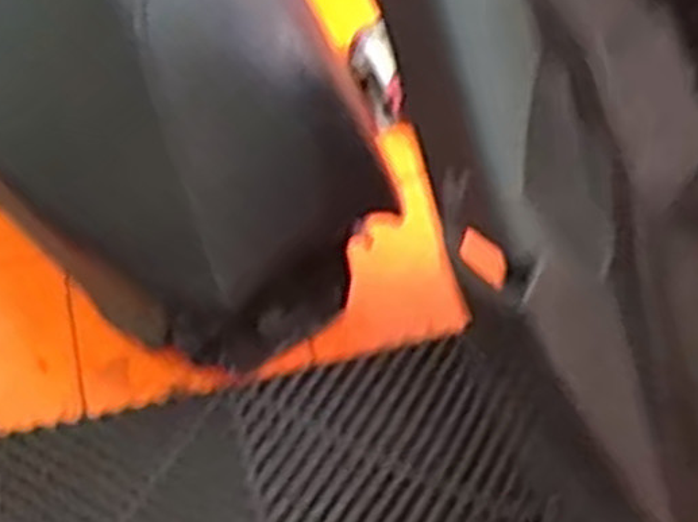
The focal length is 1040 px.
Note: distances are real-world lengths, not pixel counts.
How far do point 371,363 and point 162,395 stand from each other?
177mm

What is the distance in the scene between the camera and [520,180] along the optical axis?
0.495 metres

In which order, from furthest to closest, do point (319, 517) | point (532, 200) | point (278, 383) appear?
point (278, 383)
point (319, 517)
point (532, 200)

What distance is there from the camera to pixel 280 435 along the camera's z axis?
835mm

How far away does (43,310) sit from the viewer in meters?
0.894

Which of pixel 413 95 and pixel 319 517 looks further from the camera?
pixel 319 517

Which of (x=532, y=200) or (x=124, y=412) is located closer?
(x=532, y=200)

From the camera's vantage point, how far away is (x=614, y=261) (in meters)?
0.474

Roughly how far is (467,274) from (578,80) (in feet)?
0.451

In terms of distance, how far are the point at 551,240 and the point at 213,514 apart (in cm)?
40.9

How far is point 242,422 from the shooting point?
840 millimetres

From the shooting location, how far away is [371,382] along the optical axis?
86.1 cm

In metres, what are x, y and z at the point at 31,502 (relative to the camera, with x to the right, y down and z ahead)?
(-0.246, 0.188, 0.785)

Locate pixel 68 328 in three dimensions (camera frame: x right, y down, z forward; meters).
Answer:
(-0.250, 0.060, 0.908)

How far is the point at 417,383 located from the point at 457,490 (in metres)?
0.101

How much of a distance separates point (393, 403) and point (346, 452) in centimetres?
5.8

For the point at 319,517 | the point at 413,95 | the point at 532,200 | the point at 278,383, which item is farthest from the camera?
the point at 278,383

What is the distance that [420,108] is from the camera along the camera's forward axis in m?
0.602

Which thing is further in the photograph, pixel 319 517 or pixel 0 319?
pixel 0 319

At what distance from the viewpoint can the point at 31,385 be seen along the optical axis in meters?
0.890

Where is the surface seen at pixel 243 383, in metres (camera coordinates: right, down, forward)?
(-0.088, 0.103, 0.861)

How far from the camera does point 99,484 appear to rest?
799 mm

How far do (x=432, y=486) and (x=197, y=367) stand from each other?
219mm
